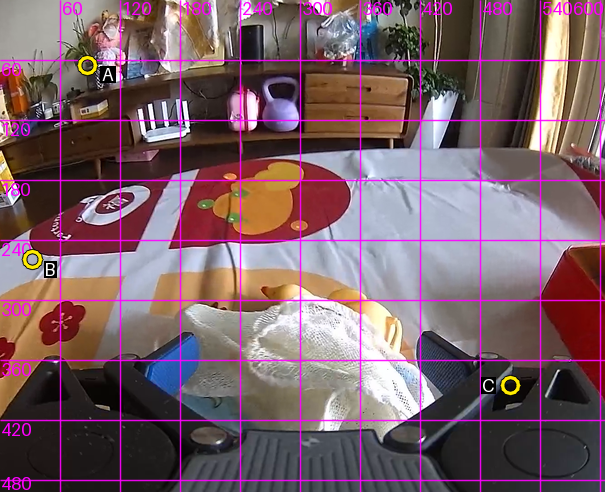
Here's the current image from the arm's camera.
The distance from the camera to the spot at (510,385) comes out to 74 mm.
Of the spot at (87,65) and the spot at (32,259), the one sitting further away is the spot at (87,65).
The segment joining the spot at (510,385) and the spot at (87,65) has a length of 1971 mm.
